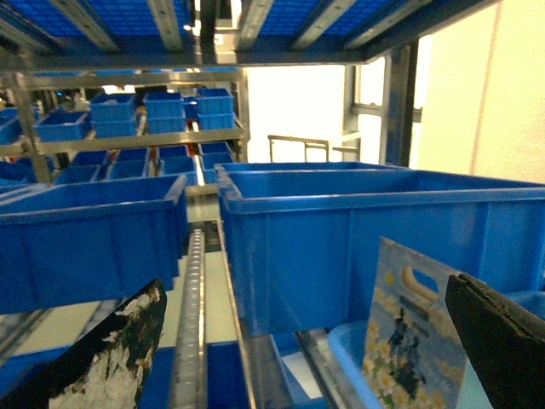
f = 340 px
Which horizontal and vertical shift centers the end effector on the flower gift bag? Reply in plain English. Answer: Correction is 0.104 m right and 0.181 m down.
